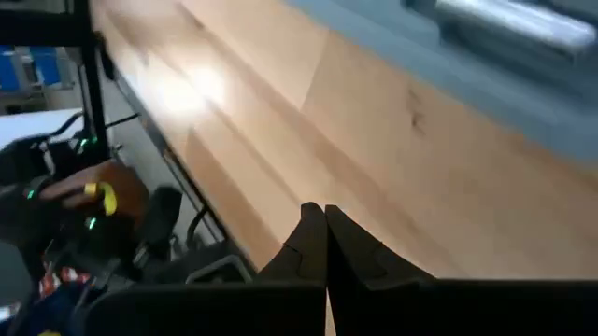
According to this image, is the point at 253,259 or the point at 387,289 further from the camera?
the point at 253,259

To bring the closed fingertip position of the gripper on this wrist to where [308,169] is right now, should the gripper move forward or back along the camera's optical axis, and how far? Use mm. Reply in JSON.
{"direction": "forward", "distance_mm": 49}

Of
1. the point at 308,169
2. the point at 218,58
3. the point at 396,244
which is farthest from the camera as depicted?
the point at 218,58

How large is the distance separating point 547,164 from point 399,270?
56mm

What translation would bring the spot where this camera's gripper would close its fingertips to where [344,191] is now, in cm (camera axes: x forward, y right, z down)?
(3.4, 1.1, -0.8)

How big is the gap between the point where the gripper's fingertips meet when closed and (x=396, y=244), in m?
0.039

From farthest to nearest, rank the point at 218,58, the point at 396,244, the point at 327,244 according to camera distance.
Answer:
1. the point at 218,58
2. the point at 396,244
3. the point at 327,244

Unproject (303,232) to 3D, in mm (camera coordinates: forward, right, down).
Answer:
(82, 2, 17)

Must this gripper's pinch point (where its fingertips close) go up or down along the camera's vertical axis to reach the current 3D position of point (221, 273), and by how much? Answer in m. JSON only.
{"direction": "down", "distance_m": 0.059}

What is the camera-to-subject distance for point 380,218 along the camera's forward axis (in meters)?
0.131

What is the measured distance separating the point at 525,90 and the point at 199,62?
0.195 meters

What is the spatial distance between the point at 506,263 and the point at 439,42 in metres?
0.074

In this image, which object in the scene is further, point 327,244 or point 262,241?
point 262,241

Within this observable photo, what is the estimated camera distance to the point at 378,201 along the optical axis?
13.0 cm

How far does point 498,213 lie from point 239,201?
16.8cm

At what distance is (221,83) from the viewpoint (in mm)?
200

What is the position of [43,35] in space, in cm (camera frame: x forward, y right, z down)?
(39.2, -32.9, -17.3)

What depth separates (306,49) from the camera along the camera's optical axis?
13.7cm

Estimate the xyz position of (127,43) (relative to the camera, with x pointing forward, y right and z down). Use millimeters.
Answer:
(324, -182, -135)

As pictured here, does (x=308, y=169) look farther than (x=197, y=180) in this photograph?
No

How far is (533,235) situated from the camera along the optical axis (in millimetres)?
90

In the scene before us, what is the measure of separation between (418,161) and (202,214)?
8.77 inches

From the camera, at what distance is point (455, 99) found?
0.313 ft

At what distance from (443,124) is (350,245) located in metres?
0.055

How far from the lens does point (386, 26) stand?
0.350ft

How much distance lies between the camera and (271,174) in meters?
0.184

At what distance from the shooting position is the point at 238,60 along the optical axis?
0.588 feet
